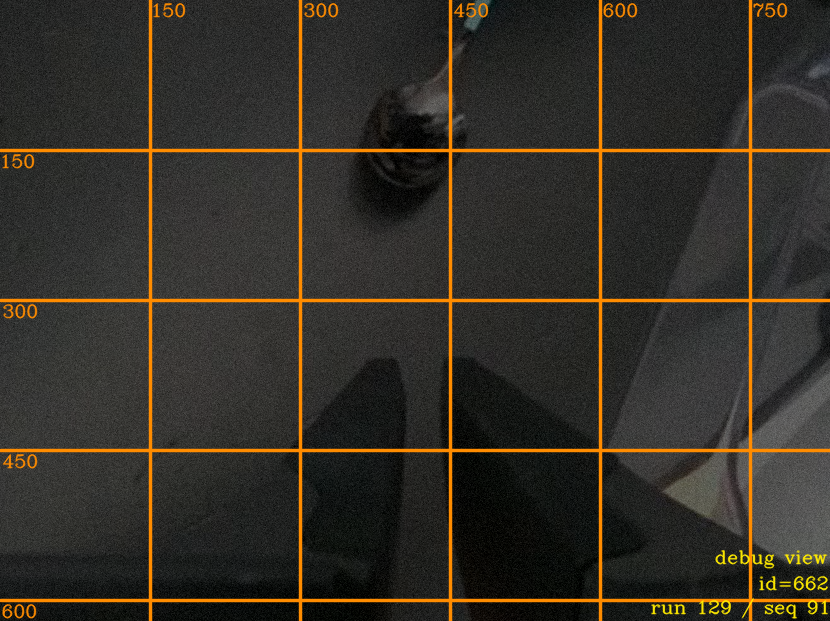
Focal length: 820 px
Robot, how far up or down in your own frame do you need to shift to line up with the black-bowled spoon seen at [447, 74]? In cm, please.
up by 1.3 cm
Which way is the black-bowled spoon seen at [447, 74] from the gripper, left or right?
right
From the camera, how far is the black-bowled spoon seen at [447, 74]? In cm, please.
29.6 cm
